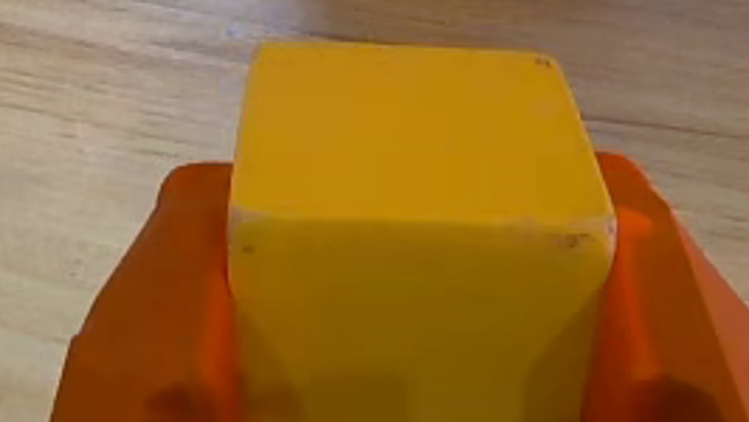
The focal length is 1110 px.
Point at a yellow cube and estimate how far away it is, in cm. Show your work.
Position in the image: (420, 206)
Edges: (228, 248), (610, 266)
Apparent size = sqrt((610 - 228)^2 + (266 - 248)^2) = 382 px
Real size ≈ 3.9 cm
Distance from the camera = focal length * real size / apparent size = 1110 * 3.9 / 382 = 11.3 cm
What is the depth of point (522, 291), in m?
0.115
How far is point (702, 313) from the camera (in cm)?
10.9
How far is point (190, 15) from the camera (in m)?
0.191
